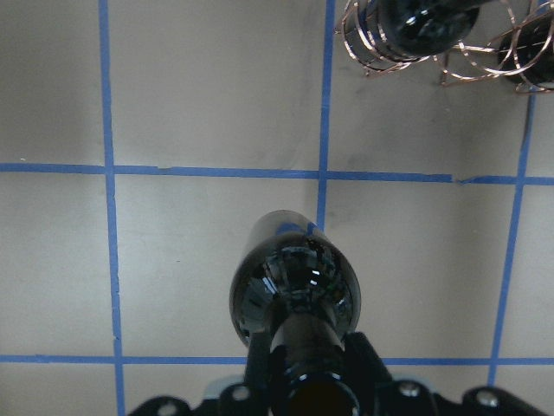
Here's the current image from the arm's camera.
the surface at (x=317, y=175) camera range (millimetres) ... 465
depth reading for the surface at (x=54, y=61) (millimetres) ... 430
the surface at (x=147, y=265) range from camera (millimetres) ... 478
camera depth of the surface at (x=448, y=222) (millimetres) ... 482
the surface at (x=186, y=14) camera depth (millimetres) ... 426
